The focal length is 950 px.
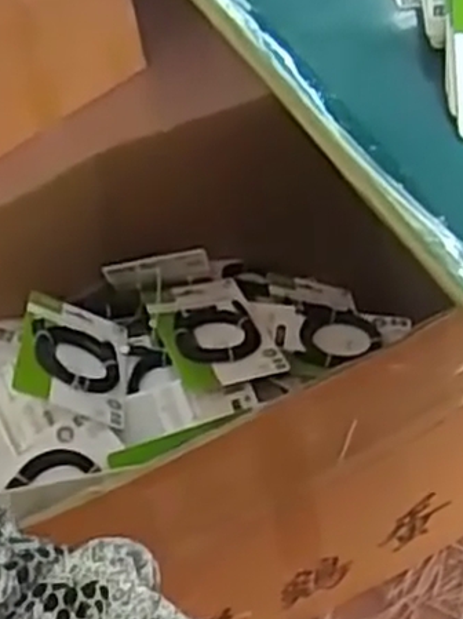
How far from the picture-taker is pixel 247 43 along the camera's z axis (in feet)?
1.991

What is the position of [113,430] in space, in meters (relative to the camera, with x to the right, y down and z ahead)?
(-0.103, 0.107, 0.844)

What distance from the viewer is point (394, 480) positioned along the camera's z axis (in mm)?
927

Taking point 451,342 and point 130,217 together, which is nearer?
point 451,342

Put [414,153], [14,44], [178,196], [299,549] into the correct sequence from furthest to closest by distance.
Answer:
[14,44], [178,196], [299,549], [414,153]

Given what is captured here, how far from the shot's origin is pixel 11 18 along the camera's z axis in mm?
1629

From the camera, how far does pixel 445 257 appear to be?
0.473 m

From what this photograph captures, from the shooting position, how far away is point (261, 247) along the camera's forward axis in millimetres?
1094

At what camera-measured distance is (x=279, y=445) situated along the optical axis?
2.577 feet

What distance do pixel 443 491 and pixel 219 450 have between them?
366 millimetres

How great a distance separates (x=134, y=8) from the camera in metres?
1.761

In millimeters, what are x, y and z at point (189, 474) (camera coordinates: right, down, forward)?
(-34, 132, 757)

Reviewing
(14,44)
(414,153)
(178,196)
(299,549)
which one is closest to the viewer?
(414,153)

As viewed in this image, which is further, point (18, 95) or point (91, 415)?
point (18, 95)

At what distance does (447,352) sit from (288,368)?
0.162 metres

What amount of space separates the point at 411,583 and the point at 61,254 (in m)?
0.568

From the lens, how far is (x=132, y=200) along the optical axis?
1.023 m

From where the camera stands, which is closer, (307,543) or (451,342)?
(451,342)

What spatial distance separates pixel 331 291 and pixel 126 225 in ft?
0.777

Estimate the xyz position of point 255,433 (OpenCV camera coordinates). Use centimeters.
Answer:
(1.9, 10.0, 76.1)

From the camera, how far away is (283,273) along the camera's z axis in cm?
110.6

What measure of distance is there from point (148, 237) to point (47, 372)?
0.246 metres

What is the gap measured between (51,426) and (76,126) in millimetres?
1073
